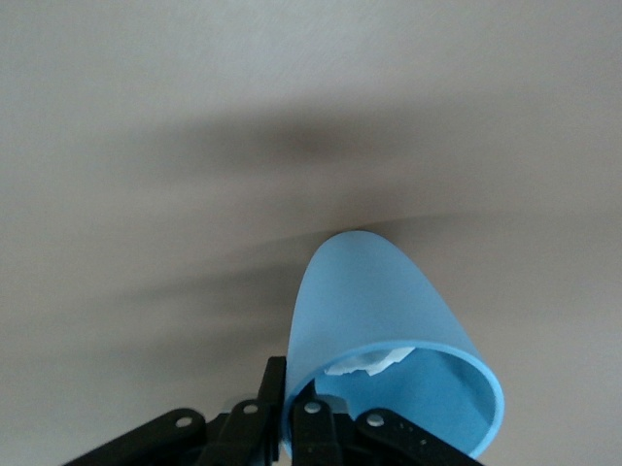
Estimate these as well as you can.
- What's the camera depth reading for the cup at pixel (x=374, y=301)?
[A] 52 millimeters
[B] 136 millimeters
[C] 84 millimeters
- B
- is the spot at (x=525, y=403) nearer to camera compared to the spot at (x=265, y=386)
[A] No
[B] Yes
- A
- What's the camera's distance to the spot at (x=489, y=326)?
[A] 155 millimeters
[B] 253 millimeters
- B
- What distance separates the spot at (x=325, y=67) from the cup at pixel (x=374, y=301)?
[A] 119 millimeters
[B] 45 millimeters
[C] 73 millimeters
[D] 28 millimeters
- A
- What's the camera depth reading for the spot at (x=346, y=16)?
[A] 177 millimeters
[B] 118 millimeters
- A
